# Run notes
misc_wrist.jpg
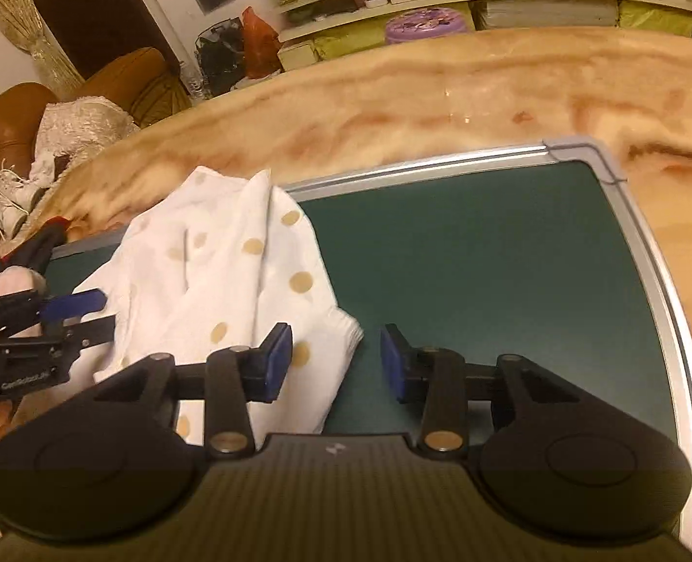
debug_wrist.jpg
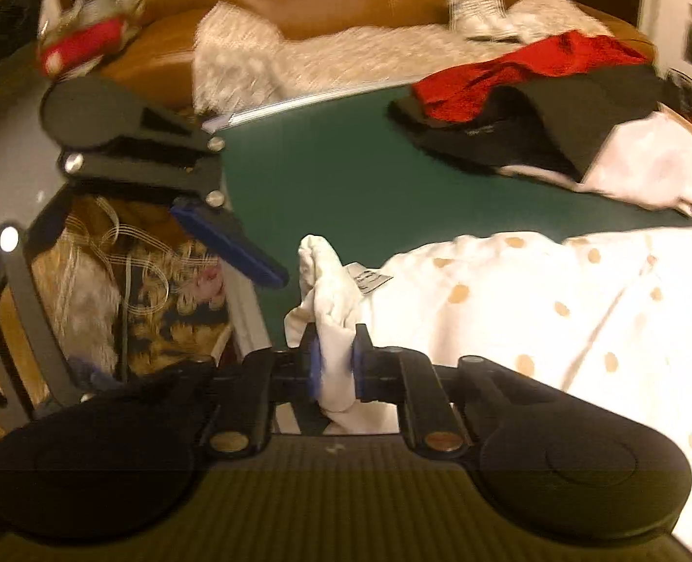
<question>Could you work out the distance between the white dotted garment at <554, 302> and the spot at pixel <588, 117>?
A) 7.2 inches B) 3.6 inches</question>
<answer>A) 7.2 inches</answer>
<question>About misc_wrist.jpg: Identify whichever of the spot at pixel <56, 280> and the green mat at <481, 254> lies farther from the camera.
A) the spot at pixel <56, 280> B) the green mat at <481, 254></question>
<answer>A) the spot at pixel <56, 280></answer>
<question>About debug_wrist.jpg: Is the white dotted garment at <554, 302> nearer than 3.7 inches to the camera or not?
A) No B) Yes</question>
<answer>A) No</answer>
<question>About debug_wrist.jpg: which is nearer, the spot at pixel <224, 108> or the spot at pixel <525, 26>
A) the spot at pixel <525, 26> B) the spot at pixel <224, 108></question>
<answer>B) the spot at pixel <224, 108></answer>
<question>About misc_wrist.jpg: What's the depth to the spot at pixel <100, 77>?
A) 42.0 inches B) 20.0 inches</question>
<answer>A) 42.0 inches</answer>
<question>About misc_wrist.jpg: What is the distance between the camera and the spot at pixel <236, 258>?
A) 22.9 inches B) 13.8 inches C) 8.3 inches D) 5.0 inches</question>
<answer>C) 8.3 inches</answer>
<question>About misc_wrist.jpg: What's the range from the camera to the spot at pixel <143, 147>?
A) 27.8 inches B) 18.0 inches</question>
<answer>B) 18.0 inches</answer>
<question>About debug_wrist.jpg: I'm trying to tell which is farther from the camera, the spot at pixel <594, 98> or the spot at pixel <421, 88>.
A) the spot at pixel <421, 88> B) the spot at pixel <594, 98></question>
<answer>A) the spot at pixel <421, 88></answer>
